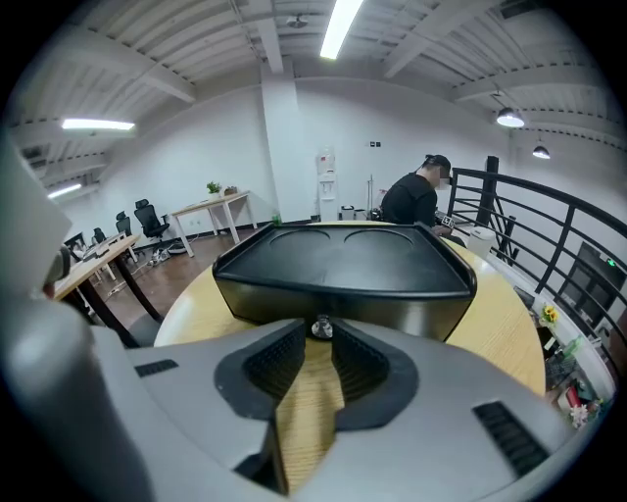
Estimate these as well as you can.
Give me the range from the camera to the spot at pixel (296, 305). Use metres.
Its depth is about 0.126 m.
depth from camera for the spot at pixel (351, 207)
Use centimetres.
Roughly 239.6 cm from the viewpoint.
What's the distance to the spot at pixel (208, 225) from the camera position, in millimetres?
Looks like 2685 mm.
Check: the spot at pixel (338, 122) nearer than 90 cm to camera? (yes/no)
No.
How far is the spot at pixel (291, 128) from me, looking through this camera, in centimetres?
Its depth is about 192.6 cm.
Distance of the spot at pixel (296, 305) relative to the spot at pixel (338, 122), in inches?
My estimate is 115.3 in.
